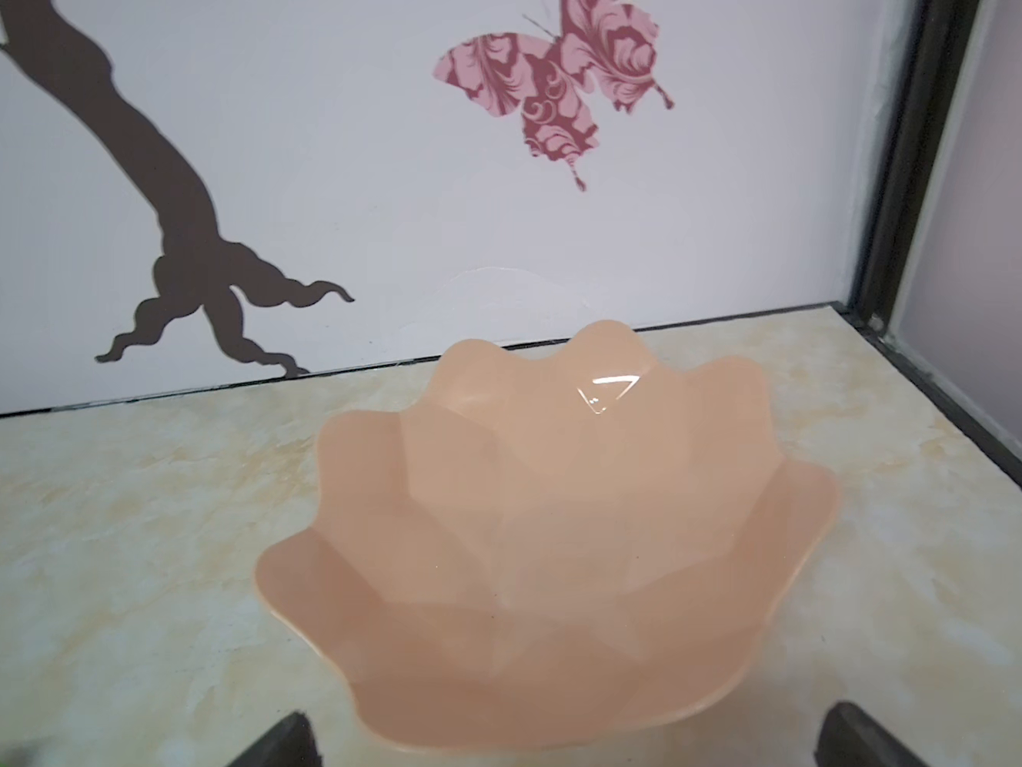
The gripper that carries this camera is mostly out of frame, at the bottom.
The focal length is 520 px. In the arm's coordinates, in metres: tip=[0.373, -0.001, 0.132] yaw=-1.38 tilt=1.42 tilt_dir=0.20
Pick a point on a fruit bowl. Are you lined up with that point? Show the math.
Fruit bowl: at (552, 544)
Going straight down, the gripper lands: below the picture
Error right in the picture ≈ -0.026 m
Error up in the picture ≈ 0.167 m
Picture right, in the arm's axes = (cos(yaw), sin(yaw)) = (cos(-1.38), sin(-1.38)) = (0.190, -0.982)
Picture up, in the arm's axes = (-sin(yaw), cos(yaw)) = (0.982, 0.190)
Move = error right · picture right + error up · picture up = -0.026 · (0.190, -0.982) + 0.167 · (0.982, 0.190) = (0.159, 0.057) m
New position = tip + move = (0.373, -0.001) + (0.159, 0.057) = (0.532, 0.056) m
Length of the move = √(0.159² + 0.057²) = 0.169 m
Lined up (within 0.02 m)? 0.169 ≥ 0.02, so no
